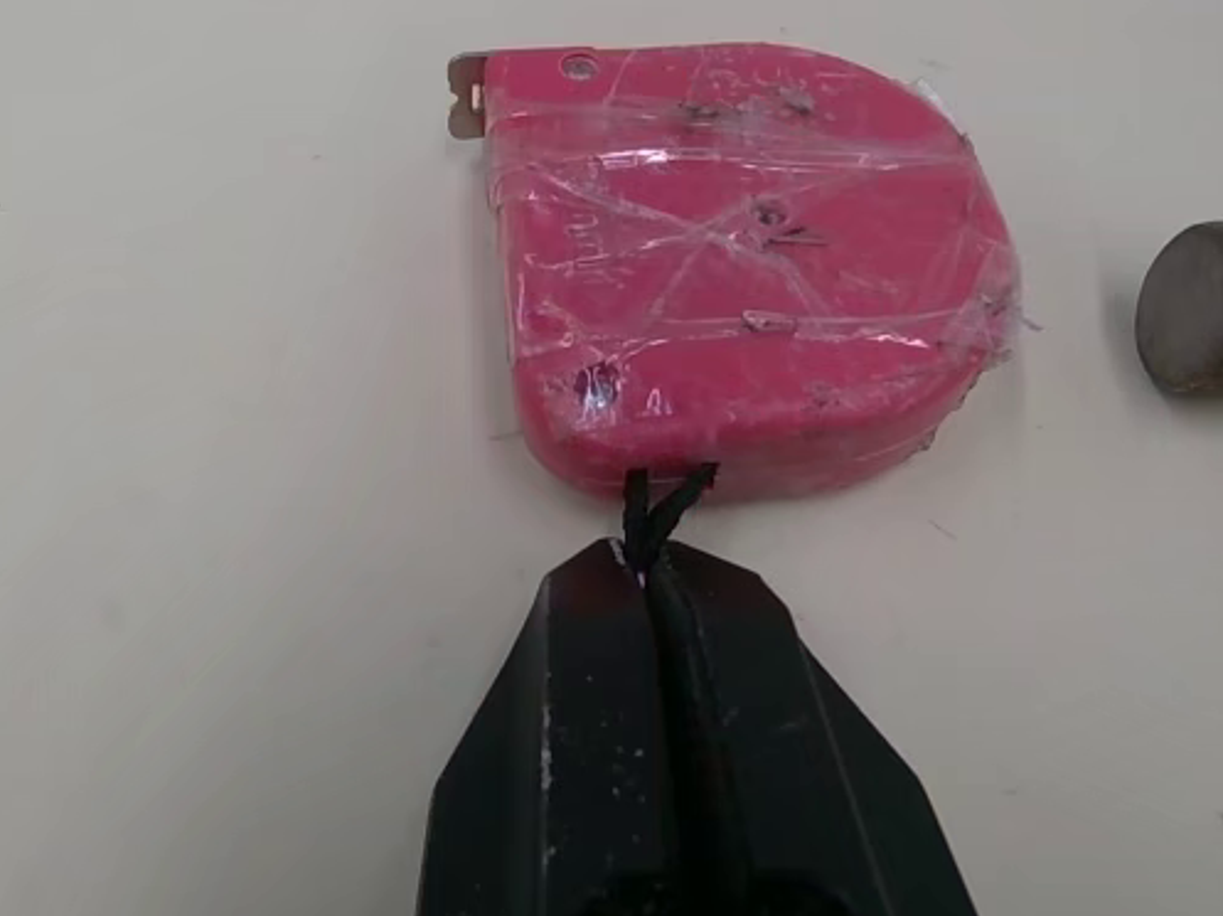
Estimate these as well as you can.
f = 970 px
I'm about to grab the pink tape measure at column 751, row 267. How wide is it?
5.8 centimeters.

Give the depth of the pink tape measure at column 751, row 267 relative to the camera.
10.5 centimeters.

